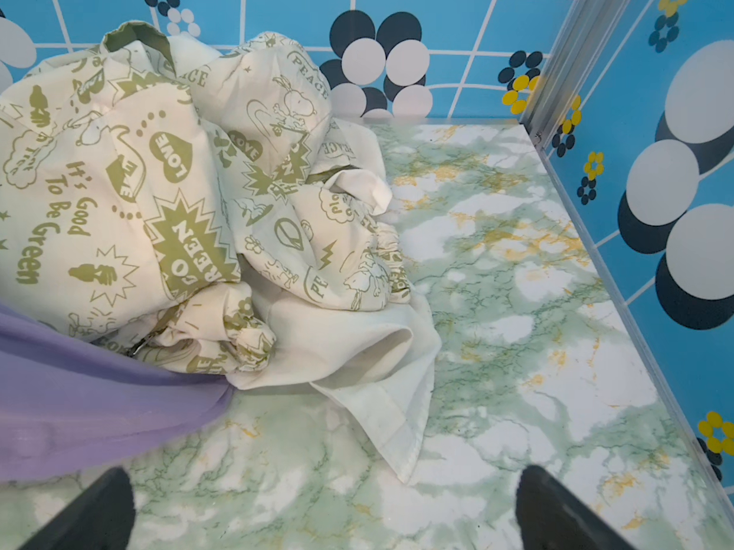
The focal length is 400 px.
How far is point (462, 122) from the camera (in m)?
0.528
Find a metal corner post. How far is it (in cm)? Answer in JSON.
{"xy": [583, 29], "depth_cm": 45.4}
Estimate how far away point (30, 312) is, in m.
0.224
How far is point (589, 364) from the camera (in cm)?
33.8
